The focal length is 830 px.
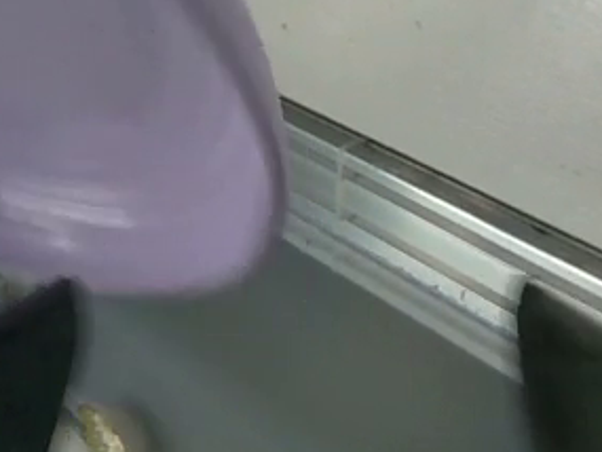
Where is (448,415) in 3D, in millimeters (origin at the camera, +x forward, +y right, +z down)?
(521, 93, 118)

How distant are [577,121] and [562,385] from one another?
28.0cm

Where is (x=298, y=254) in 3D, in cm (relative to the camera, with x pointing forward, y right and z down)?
(57.2, -0.1, 1.9)

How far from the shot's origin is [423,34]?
0.424 m

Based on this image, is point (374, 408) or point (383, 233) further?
point (374, 408)

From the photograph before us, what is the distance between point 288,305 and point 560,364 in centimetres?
48.6

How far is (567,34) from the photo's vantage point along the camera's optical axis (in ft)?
1.199

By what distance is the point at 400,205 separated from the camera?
19.00 inches

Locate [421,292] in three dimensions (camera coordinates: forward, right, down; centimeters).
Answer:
(49.7, 7.2, 3.9)

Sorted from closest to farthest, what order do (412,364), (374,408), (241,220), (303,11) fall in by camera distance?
(241,220) < (303,11) < (412,364) < (374,408)

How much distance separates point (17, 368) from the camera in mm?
126

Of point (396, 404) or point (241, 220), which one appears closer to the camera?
point (241, 220)

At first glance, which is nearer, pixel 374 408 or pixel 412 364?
pixel 412 364

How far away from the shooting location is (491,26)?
39.2cm

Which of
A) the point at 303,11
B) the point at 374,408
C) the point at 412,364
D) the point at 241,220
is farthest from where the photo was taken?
the point at 374,408

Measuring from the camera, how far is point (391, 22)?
17.20 inches

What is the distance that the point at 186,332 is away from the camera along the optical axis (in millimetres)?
743

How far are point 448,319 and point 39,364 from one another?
0.378 metres

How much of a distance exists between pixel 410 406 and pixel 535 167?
20.6 centimetres

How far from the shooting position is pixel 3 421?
0.121 metres

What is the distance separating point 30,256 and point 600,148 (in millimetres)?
264

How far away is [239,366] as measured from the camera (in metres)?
0.695

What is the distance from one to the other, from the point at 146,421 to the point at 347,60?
0.544 m
